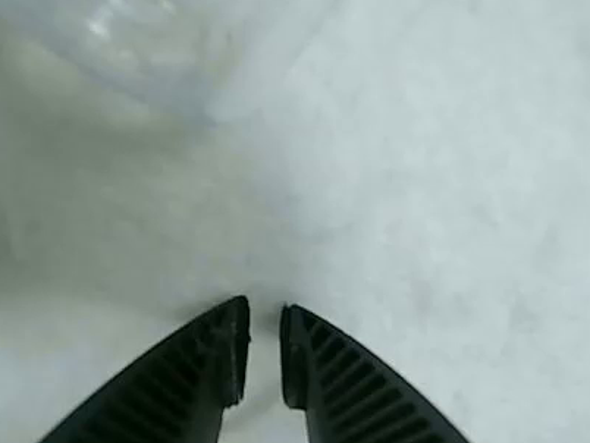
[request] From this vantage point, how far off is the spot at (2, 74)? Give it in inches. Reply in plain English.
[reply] The depth is 4.8 inches.
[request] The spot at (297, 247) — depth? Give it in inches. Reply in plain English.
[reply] About 5.3 inches from the camera.
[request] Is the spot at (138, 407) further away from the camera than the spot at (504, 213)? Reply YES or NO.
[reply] NO
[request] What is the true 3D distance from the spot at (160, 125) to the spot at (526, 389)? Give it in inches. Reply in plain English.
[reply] That's roughly 3.8 inches.
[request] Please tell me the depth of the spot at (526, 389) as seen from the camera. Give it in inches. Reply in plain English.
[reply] Its depth is about 5.6 inches.
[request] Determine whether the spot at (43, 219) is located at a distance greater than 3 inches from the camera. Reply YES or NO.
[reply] YES
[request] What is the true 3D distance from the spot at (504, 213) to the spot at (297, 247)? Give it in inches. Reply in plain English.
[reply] Roughly 1.6 inches.
